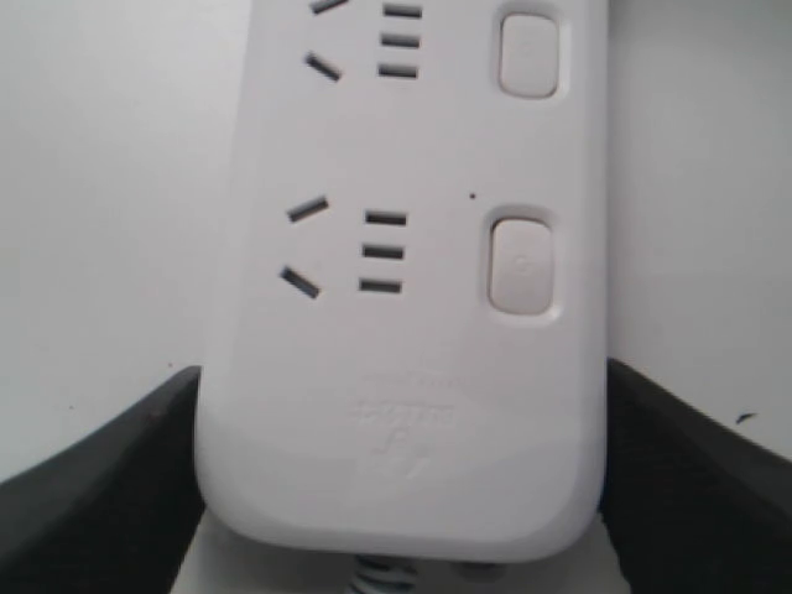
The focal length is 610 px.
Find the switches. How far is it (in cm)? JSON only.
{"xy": [521, 264], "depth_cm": 10.9}
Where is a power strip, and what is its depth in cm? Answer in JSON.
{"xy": [408, 371], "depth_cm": 10.4}
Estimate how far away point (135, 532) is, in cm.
9.0
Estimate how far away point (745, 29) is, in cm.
15.6
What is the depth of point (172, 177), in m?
0.143
